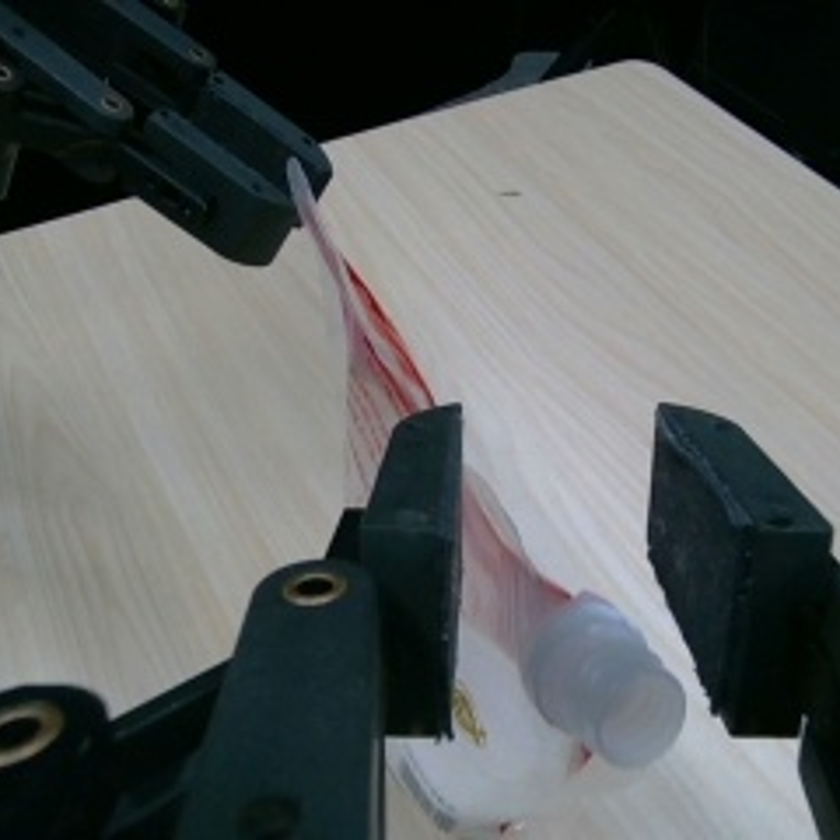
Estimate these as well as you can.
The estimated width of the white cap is 2.4 cm.
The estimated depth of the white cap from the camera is 10.7 cm.
